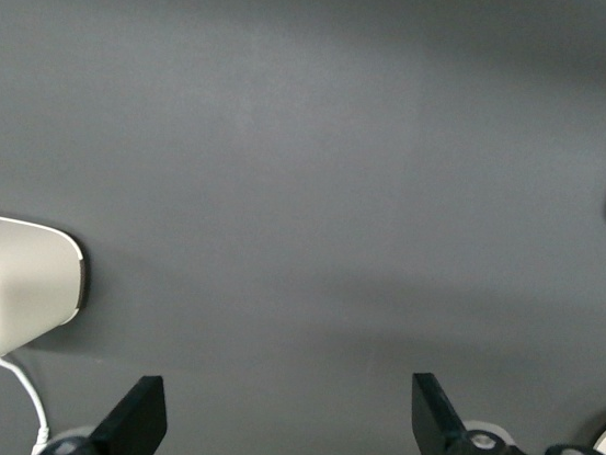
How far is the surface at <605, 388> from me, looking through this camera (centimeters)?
56cm.

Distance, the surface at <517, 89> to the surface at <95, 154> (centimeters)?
54cm.

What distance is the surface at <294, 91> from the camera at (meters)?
0.54m.

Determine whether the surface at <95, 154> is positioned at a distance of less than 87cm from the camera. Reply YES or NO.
YES.

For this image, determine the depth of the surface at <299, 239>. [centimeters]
56cm.

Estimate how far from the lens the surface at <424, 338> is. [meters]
0.57m.

